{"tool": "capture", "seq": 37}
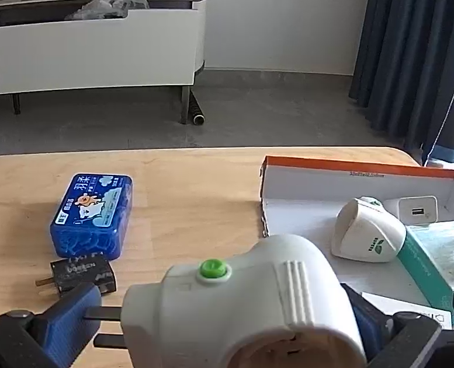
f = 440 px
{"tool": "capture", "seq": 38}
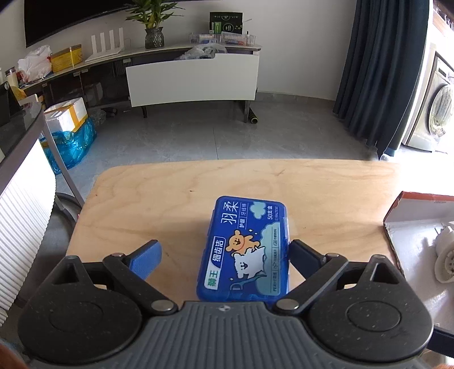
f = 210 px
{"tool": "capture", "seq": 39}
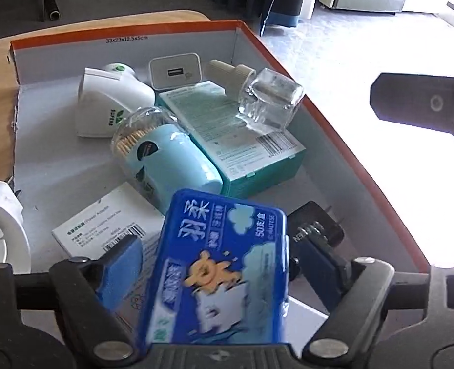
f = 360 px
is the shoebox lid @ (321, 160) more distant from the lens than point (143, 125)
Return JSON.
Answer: {"value": true}
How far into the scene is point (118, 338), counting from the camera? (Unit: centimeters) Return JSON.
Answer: {"value_cm": 6.6}
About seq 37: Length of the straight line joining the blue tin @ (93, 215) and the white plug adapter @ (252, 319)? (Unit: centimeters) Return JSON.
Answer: {"value_cm": 27.7}
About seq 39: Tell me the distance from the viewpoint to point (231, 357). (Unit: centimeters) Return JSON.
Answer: {"value_cm": 6.1}
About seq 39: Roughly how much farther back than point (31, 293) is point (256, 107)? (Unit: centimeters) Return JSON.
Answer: {"value_cm": 17.2}
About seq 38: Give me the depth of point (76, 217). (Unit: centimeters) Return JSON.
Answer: {"value_cm": 61.1}
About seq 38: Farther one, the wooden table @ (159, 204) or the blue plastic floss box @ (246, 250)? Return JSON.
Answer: {"value": "wooden table"}
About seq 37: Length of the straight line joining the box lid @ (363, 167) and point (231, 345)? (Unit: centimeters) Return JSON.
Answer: {"value_cm": 36.7}
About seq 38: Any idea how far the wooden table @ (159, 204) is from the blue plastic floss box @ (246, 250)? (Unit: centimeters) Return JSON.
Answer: {"value_cm": 10.7}
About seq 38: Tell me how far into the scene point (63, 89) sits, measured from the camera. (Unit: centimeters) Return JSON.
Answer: {"value_cm": 81.6}
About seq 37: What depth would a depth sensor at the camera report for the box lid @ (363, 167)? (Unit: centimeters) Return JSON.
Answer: {"value_cm": 42.9}
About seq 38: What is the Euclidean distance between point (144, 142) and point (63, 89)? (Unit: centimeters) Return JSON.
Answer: {"value_cm": 62.8}
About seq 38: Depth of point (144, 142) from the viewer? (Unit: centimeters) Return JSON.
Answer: {"value_cm": 97.4}
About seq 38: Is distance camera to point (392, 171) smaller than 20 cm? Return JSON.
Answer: {"value": false}
